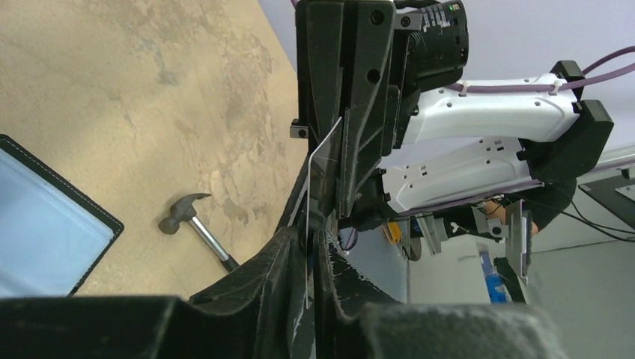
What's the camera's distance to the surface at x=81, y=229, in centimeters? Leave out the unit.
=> 23.8
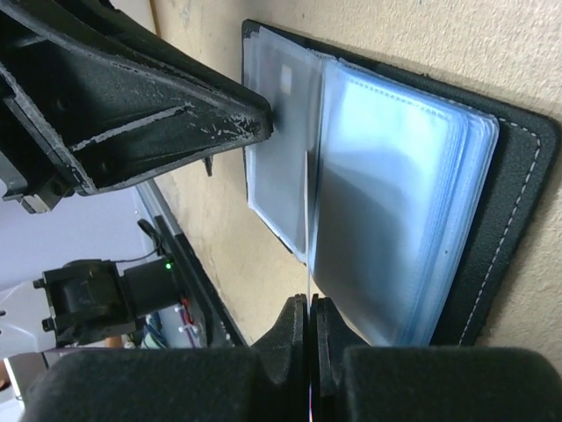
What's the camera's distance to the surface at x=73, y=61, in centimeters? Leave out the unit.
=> 14.9
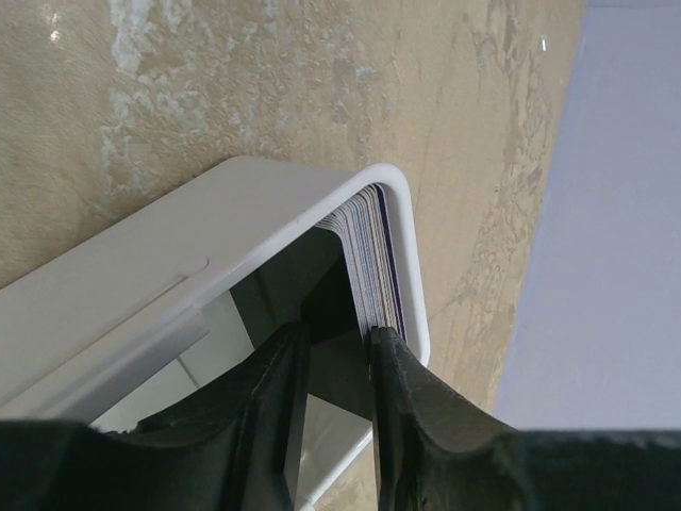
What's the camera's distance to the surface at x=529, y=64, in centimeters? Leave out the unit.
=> 28.1
